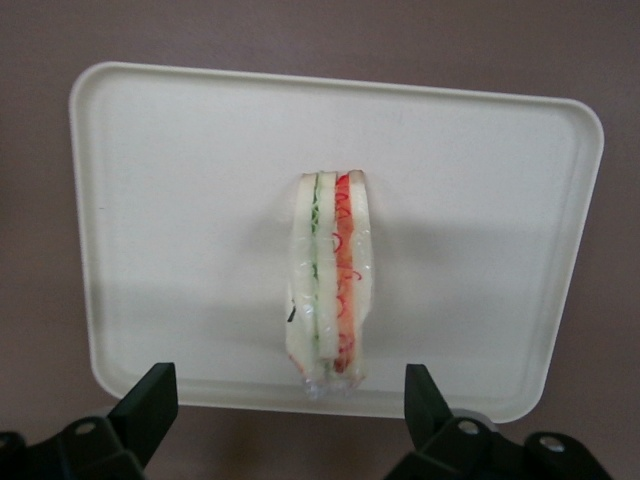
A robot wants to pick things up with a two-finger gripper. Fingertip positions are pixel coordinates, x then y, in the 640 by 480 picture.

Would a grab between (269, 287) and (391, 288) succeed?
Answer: Yes

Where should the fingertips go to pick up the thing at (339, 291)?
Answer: [[274, 284], [386, 289]]

